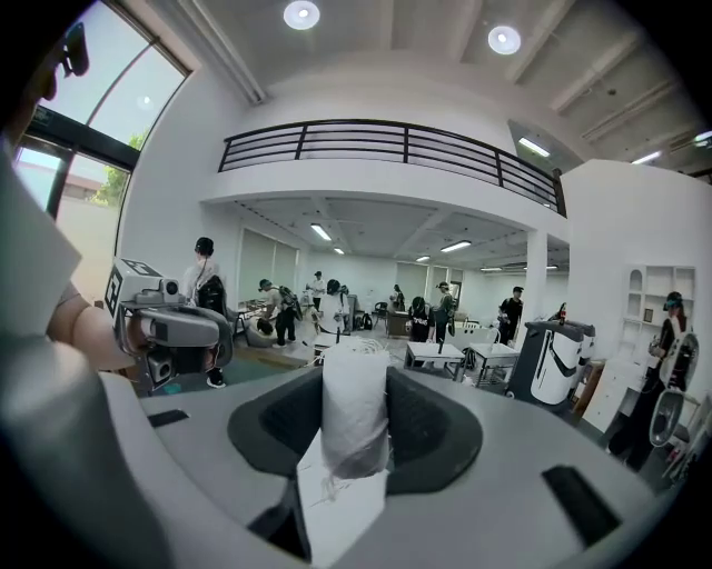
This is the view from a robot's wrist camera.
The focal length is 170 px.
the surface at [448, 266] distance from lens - 5.46 m
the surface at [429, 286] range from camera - 5.60 m
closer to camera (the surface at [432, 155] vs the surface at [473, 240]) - the surface at [432, 155]
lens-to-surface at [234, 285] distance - 3.12 m
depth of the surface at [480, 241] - 3.51 m
